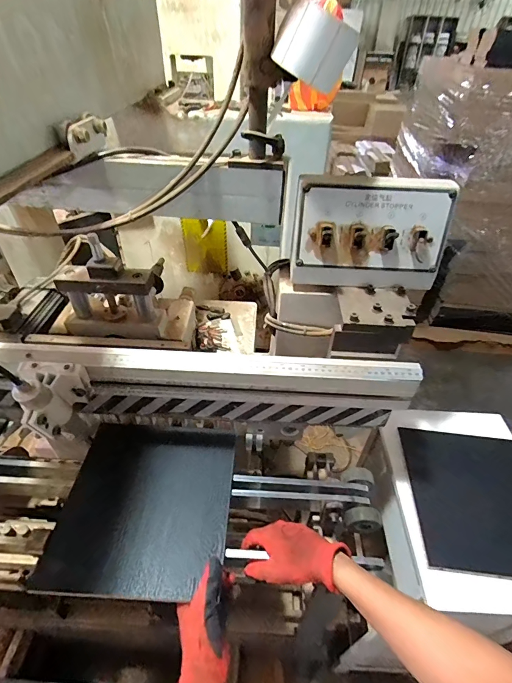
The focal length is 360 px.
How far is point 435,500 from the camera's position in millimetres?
690

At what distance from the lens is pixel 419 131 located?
2.30 m

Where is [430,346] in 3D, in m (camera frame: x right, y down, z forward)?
(1.044, 0.027, 2.155)

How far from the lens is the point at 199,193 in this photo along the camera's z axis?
561mm

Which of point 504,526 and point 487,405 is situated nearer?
point 504,526

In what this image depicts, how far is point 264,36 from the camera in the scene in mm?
430

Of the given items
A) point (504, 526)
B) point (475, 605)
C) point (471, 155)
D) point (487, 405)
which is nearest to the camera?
point (475, 605)

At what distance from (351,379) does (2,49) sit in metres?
0.59

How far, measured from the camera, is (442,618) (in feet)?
1.37

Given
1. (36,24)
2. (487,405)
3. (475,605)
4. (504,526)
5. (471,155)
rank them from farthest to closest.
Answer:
(487,405) > (471,155) > (504,526) > (475,605) > (36,24)

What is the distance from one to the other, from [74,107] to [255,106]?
286mm

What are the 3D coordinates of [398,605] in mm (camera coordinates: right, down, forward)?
(175, 323, 441)

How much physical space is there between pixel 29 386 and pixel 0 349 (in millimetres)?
127

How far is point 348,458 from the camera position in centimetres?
168.2

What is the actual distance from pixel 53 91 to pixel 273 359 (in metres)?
0.49

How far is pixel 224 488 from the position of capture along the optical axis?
61.9 cm

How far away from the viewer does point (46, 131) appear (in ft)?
1.58

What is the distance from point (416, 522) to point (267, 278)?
51.8cm

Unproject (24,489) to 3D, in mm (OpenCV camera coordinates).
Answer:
(-442, 283, 688)

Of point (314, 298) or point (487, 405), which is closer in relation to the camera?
point (314, 298)

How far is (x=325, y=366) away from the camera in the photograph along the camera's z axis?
546 millimetres

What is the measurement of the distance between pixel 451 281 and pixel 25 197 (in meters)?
2.18
